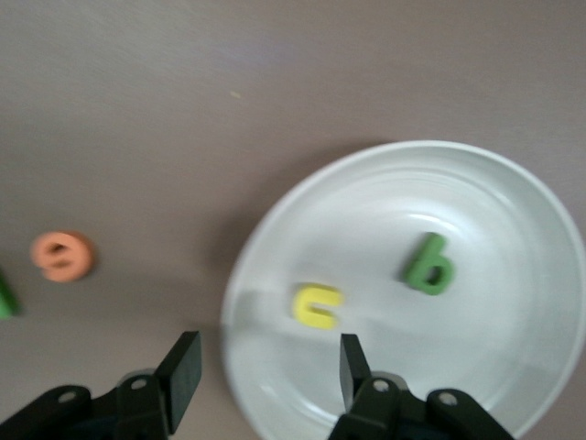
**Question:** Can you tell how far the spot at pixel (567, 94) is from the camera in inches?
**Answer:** 7.7 inches

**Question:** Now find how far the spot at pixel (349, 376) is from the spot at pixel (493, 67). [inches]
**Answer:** 6.9 inches

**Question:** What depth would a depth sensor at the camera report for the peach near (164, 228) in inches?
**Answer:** peach not found

